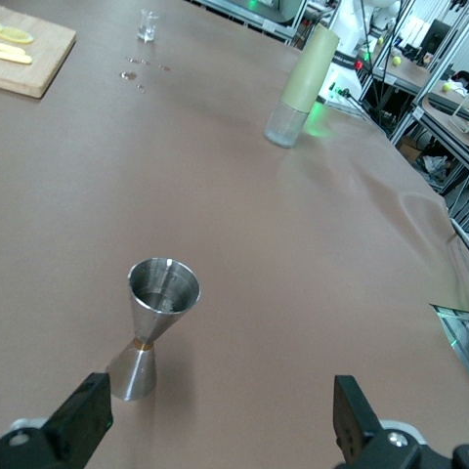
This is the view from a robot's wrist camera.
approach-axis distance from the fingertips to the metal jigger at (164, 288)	110 millimeters.
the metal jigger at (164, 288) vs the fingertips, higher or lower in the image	Higher.
